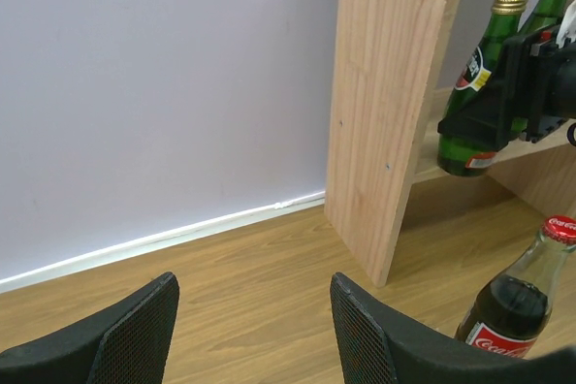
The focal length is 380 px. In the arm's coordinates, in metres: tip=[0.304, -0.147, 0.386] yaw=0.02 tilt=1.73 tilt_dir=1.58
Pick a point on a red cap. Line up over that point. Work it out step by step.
Red cap: at (560, 227)
Where the gripper would land: below the image
Error right in the image ≈ 0.228 m
Error up in the image ≈ 0.121 m
Image right, in the arm's axes = (cos(yaw), sin(yaw)) = (cos(0.02), sin(0.02)) = (1.000, 0.020)
Image up, in the arm's axes = (-sin(yaw), cos(yaw)) = (-0.020, 1.000)
Move = error right * image right + error up * image up = 0.228 * (1.000, 0.020) + 0.121 * (-0.020, 1.000) = (0.226, 0.126) m
Goal = tip + move = (0.304, -0.147) + (0.226, 0.126) = (0.530, -0.021) m
Distance to move = sqrt(0.226^2 + 0.126^2) = 0.259 m
Already lined up (within 0.02 m)? 0.259 >= 0.02, so no
